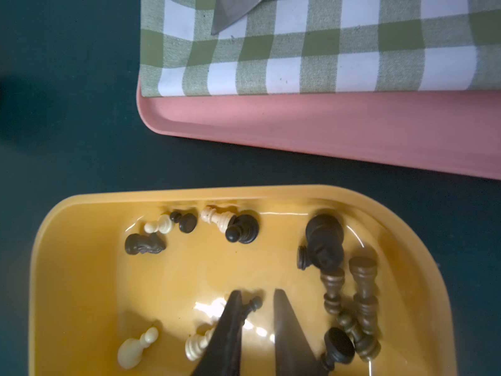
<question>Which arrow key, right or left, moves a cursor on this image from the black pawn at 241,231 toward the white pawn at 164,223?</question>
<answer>left</answer>
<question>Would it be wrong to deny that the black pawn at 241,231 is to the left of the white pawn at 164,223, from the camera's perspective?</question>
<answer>no</answer>
